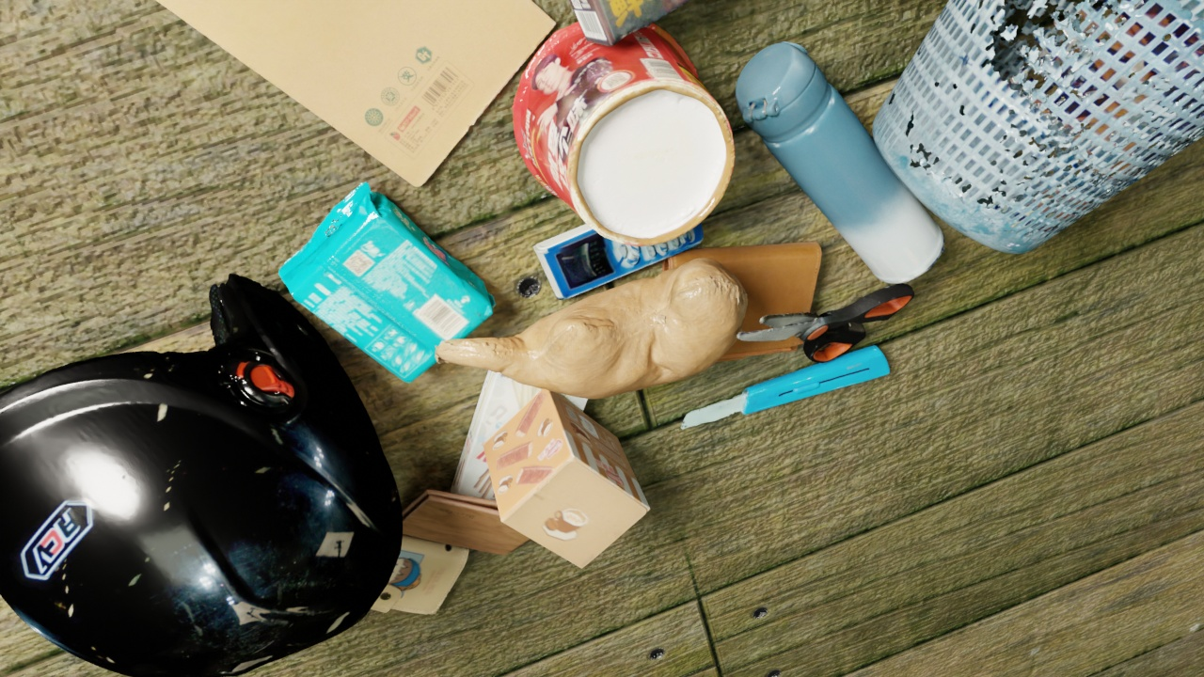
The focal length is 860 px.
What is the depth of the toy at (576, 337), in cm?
63.2
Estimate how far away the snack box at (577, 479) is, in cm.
68.6
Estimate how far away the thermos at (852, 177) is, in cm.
65.3
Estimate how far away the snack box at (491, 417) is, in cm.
73.1
